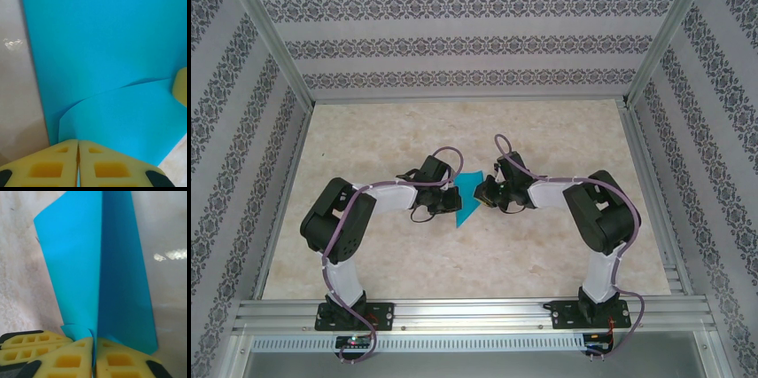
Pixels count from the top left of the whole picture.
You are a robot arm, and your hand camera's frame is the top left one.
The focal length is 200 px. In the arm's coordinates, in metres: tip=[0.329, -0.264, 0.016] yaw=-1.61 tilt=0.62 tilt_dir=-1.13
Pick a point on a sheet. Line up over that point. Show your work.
Sheet: pixel (122, 28)
Going straight down, the gripper lands at: (78, 149)
Error right in the image ≈ 0.023 m
Error up in the image ≈ 0.056 m
Image right, in the arm's axes = (cos(yaw), sin(yaw)) = (cos(-1.61), sin(-1.61)) = (-0.039, -0.999)
Image up, in the arm's axes = (-sin(yaw), cos(yaw)) = (0.999, -0.039)
Move = error right × image right + error up × image up = 0.023 × (-0.039, -0.999) + 0.056 × (0.999, -0.039) = (0.055, -0.025) m
Goal = tip + move = (0.329, -0.264) + (0.055, -0.025) = (0.384, -0.289) m
Distance to move = √(0.055² + (-0.025)²) = 0.060 m
Already lined up (within 0.02 m)? 0.060 ≥ 0.02, so no
